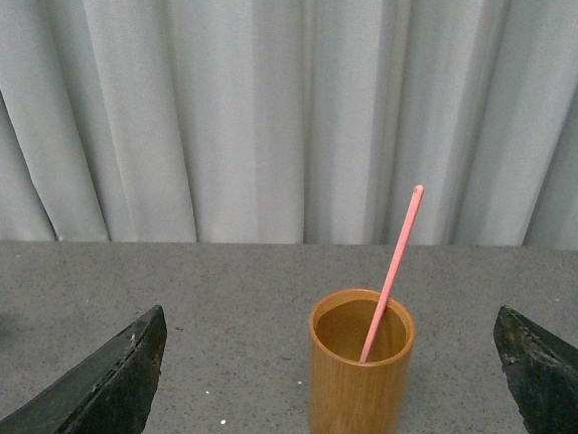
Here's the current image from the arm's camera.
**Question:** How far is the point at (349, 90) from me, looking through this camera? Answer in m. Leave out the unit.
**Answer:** 0.534

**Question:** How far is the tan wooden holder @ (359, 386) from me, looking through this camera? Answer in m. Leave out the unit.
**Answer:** 0.283

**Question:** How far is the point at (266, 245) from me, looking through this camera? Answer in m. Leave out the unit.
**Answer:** 0.630

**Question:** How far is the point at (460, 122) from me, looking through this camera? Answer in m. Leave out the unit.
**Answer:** 0.543

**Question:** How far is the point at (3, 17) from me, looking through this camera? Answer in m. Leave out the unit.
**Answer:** 0.470

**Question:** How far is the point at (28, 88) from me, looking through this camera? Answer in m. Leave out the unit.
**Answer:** 0.511

